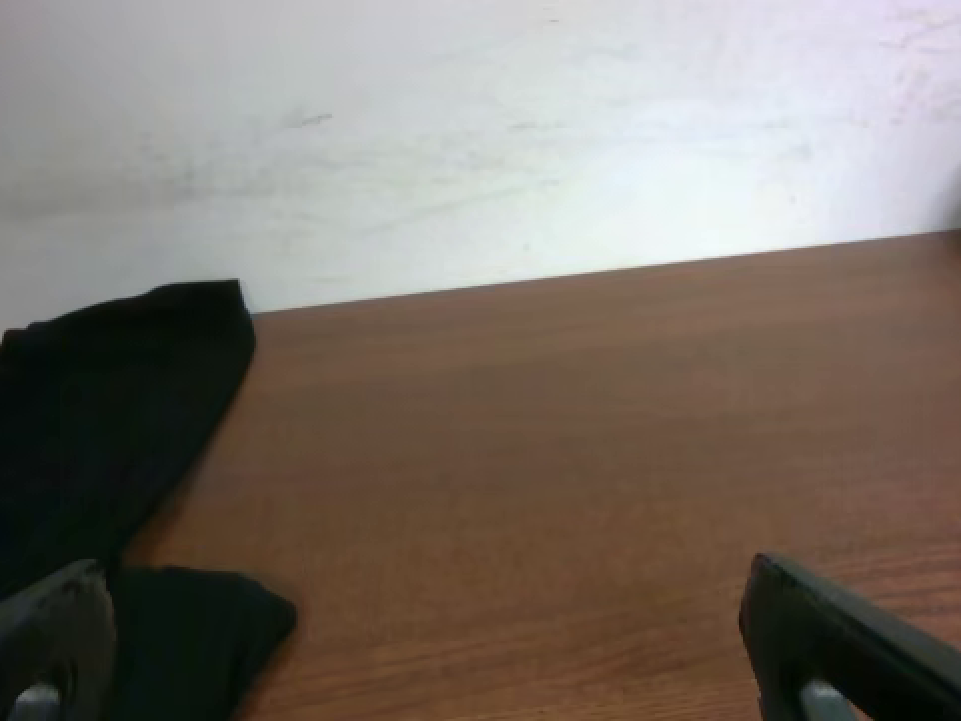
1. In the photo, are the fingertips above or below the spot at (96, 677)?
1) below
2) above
2) above
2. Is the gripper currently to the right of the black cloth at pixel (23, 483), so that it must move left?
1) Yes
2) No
1) Yes
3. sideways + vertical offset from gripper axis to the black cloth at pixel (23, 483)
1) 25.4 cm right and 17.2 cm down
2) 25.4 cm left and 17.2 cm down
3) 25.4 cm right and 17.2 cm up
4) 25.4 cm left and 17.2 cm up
2) 25.4 cm left and 17.2 cm down
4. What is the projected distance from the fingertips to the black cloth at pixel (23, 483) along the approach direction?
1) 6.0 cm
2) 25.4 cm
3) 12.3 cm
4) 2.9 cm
2) 25.4 cm
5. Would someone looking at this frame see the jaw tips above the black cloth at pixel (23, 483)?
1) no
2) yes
1) no
